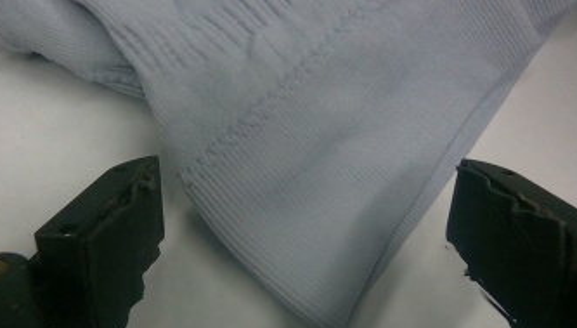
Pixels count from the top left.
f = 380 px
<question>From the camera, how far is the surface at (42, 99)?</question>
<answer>119 millimeters</answer>
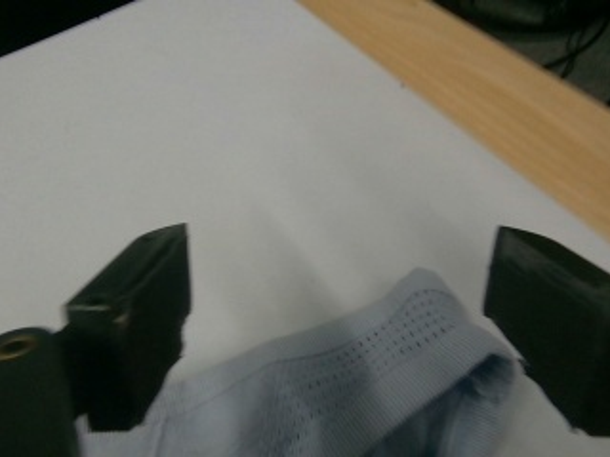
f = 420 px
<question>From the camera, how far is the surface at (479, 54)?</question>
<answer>292 millimeters</answer>
